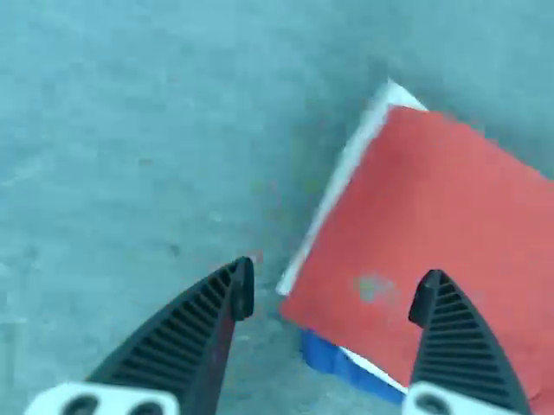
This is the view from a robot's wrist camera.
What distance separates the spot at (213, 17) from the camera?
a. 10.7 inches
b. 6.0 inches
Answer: a.
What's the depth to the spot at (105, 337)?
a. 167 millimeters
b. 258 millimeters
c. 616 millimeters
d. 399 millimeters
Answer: b.
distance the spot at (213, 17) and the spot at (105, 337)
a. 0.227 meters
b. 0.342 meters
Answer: a.
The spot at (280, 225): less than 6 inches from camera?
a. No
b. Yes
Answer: a.
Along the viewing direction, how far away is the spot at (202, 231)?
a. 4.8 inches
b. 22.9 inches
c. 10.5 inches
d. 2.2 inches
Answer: c.
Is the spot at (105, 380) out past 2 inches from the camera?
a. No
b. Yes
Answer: b.
